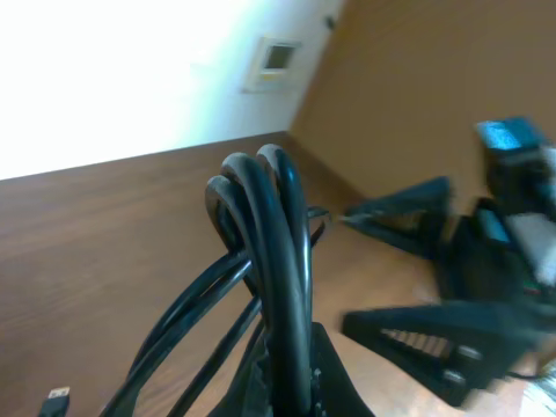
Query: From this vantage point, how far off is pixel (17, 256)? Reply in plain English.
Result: Looks like 50.5 centimeters.
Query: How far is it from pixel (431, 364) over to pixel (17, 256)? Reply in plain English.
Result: 52.1 centimeters
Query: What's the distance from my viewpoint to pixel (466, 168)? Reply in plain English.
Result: 79.7 centimeters or so.
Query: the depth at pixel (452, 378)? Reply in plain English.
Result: Close to 18.8 centimeters.
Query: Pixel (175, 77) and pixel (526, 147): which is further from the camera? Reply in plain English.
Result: That would be pixel (175, 77).
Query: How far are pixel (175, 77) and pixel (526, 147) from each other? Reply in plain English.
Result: My estimate is 62.7 centimeters.
